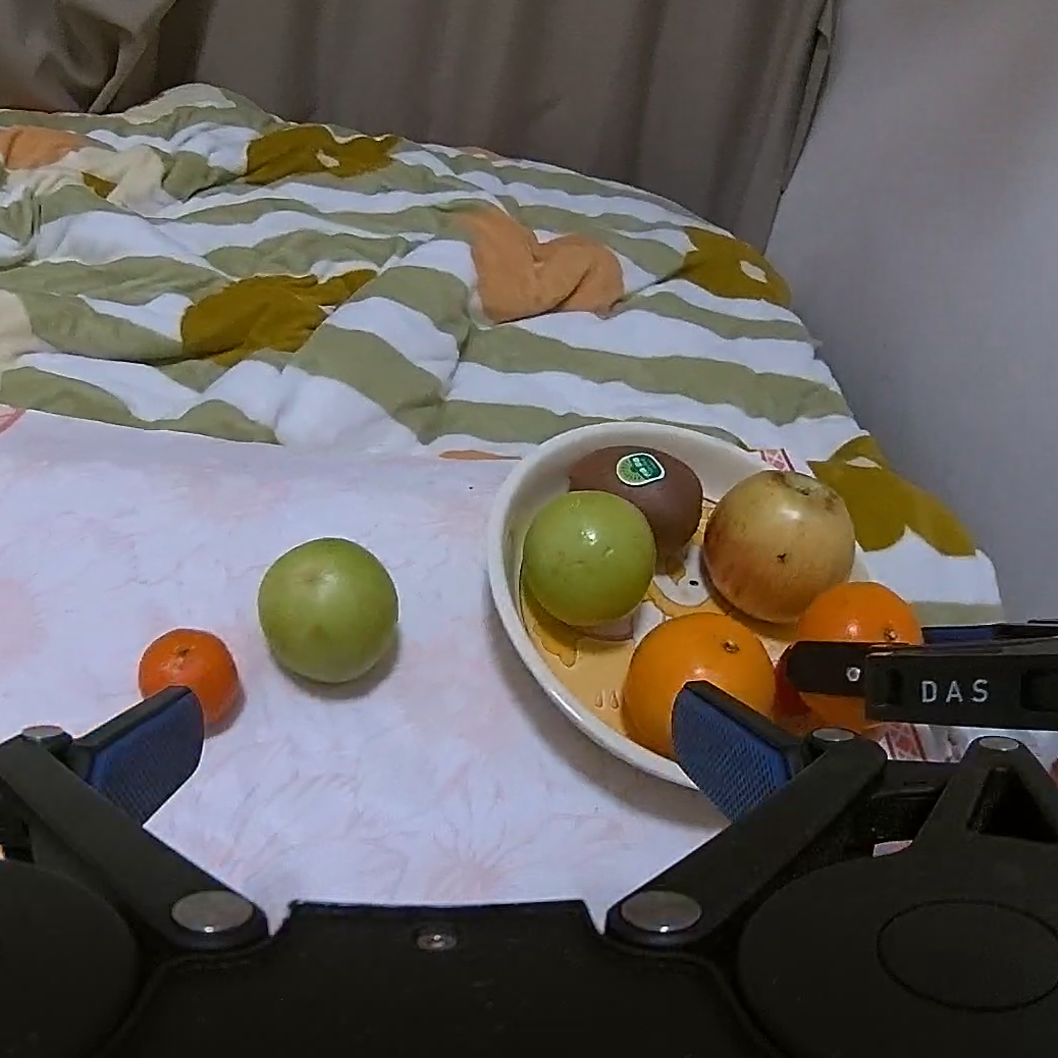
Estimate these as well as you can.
Of the green fruit seen at (326, 602) and the bowl seen at (598, 672), the shallower in depth is the green fruit.
In reality, the green fruit seen at (326, 602) is 5 cm wide.
